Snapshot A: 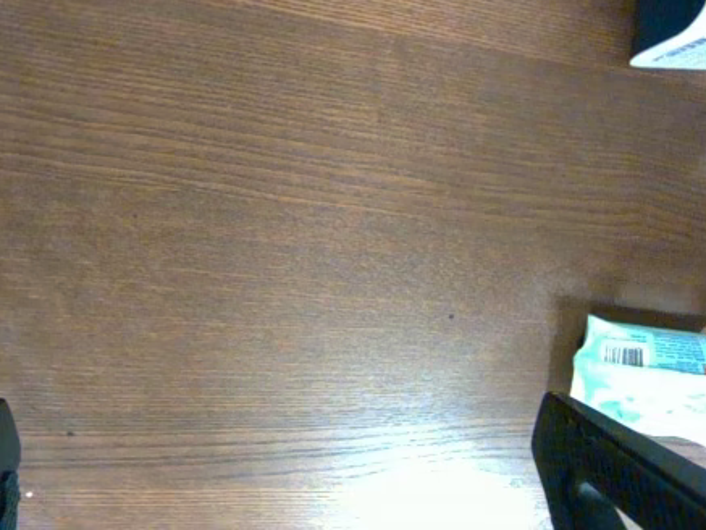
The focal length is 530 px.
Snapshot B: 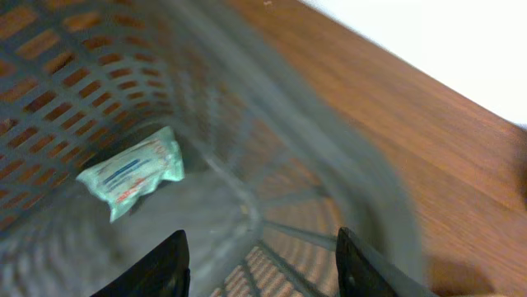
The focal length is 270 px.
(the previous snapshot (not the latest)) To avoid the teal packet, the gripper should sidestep left.
